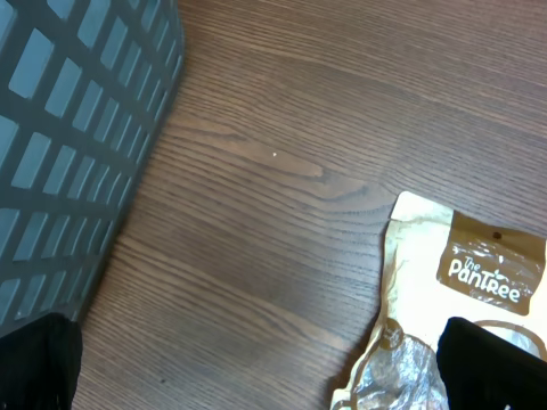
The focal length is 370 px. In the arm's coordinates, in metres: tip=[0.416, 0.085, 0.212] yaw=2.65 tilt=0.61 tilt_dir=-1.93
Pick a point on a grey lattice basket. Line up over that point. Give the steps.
Grey lattice basket: pixel (31, 81)
Going straight down, the gripper lands at: (274, 283)
Error right in the image ≈ -0.095 m
Error up in the image ≈ 0.092 m
Image right, in the arm's axes = (cos(yaw), sin(yaw)) = (cos(2.65), sin(2.65)) = (-0.882, 0.472)
Image up, in the arm's axes = (-sin(yaw), cos(yaw)) = (-0.472, -0.882)
Move = error right × image right + error up × image up = -0.095 × (-0.882, 0.472) + 0.092 × (-0.472, -0.882) = (0.040, -0.126) m
Goal = tip + move = (0.416, 0.085) + (0.040, -0.126) = (0.456, -0.041) m
Distance to move = √(0.040² + (-0.126)²) = 0.132 m
Lined up already (within 0.02 m)? 0.132 ≥ 0.02, so no
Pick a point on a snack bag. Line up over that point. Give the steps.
Snack bag: pixel (474, 271)
Going straight down, the gripper lands at: (274, 283)
Error right in the image ≈ 0.150 m
Error up in the image ≈ 0.012 m
Image right, in the arm's axes = (cos(yaw), sin(yaw)) = (cos(2.65), sin(2.65)) = (-0.882, 0.472)
Image up, in the arm's axes = (-sin(yaw), cos(yaw)) = (-0.472, -0.882)
Move = error right × image right + error up × image up = 0.150 × (-0.882, 0.472) + 0.012 × (-0.472, -0.882) = (-0.138, 0.060) m
Goal = tip + move = (0.416, 0.085) + (-0.138, 0.060) = (0.278, 0.145) m
Distance to move = √((-0.138)² + 0.060²) = 0.150 m
Lined up already (within 0.02 m)? 0.150 ≥ 0.02, so no
